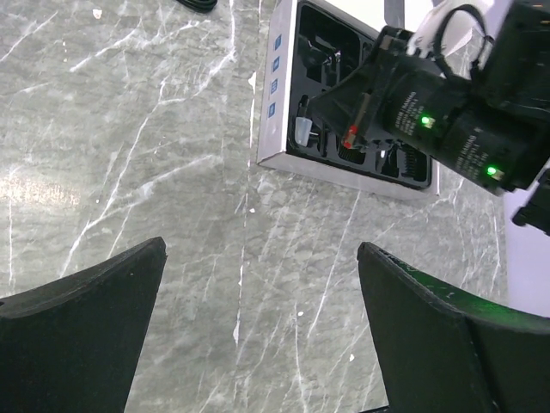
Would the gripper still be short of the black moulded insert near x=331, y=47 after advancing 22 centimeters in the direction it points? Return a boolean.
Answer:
true
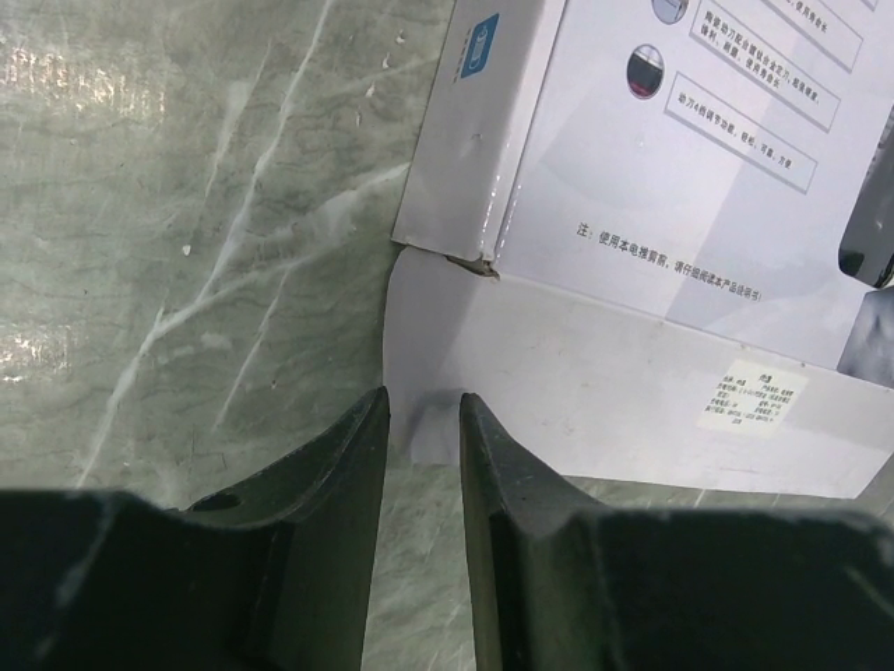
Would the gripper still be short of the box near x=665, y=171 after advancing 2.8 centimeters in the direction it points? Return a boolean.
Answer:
true
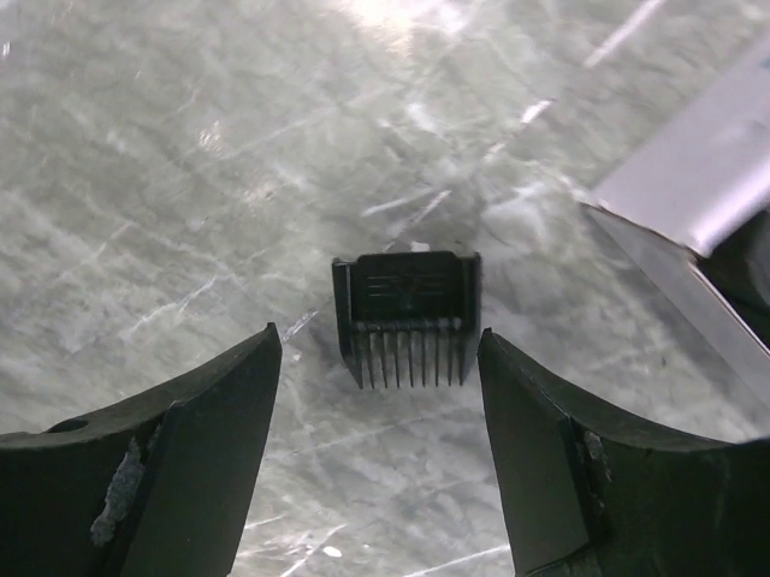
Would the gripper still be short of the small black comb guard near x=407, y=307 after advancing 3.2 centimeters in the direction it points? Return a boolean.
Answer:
false
